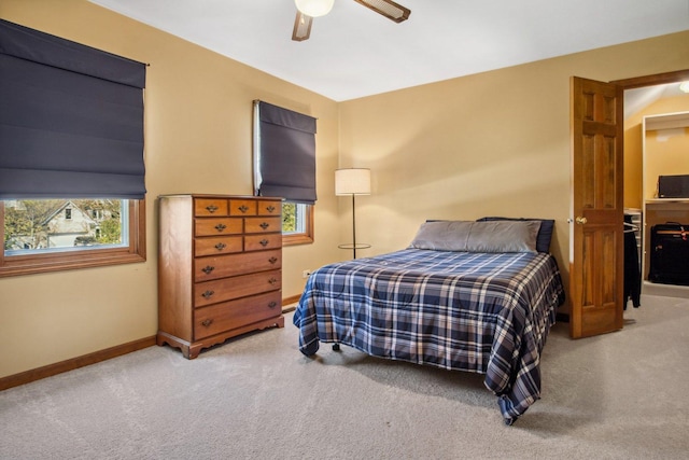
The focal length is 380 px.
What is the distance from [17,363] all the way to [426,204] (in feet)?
12.1

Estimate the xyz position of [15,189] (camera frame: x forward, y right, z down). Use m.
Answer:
(2.21, -1.88, -0.23)

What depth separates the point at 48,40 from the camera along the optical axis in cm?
233

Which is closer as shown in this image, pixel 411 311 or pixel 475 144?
pixel 411 311

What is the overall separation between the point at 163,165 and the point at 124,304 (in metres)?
1.07

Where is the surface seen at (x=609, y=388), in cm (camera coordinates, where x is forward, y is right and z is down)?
(219, 151, 90)

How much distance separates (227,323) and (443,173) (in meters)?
2.70

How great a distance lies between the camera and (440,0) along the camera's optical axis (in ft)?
8.46

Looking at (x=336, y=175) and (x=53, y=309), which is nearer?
(x=53, y=309)

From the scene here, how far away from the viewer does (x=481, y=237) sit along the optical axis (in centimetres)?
348

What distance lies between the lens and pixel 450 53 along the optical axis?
347 centimetres

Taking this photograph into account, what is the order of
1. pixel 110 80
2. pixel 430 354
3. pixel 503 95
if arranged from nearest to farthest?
pixel 430 354 → pixel 110 80 → pixel 503 95

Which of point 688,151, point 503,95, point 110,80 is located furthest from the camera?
point 688,151

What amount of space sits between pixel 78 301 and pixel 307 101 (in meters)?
2.99

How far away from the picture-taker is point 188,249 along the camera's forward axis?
2691 mm

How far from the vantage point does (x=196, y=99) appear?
321cm

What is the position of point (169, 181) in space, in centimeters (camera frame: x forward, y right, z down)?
(304, -138, -38)

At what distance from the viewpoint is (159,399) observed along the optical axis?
6.87 feet

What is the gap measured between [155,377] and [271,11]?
255 cm

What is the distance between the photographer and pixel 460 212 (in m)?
4.11

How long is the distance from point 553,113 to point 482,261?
69.1 inches

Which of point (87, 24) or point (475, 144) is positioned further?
point (475, 144)

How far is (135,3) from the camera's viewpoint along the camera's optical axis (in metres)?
2.59
